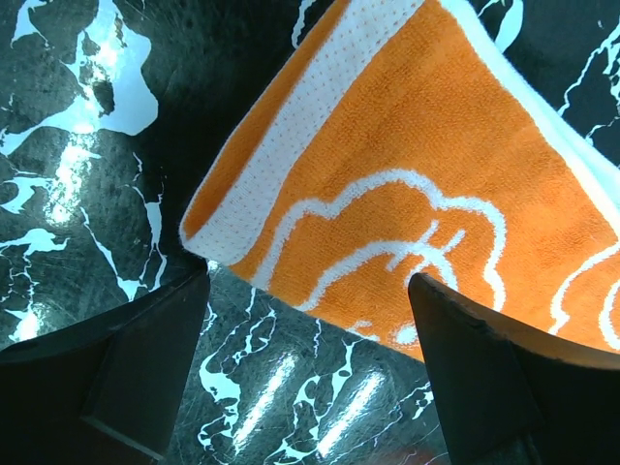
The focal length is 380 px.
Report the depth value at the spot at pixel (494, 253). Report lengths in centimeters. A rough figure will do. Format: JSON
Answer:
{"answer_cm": 16}
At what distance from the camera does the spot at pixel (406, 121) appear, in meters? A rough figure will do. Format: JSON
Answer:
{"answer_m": 0.13}
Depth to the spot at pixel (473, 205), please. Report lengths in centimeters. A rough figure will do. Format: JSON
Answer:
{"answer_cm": 15}
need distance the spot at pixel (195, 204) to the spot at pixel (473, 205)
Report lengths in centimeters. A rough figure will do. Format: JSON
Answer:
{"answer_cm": 11}
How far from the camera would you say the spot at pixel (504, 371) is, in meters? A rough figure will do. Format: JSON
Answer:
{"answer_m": 0.08}
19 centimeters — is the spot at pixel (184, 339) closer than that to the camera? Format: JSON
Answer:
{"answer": true}
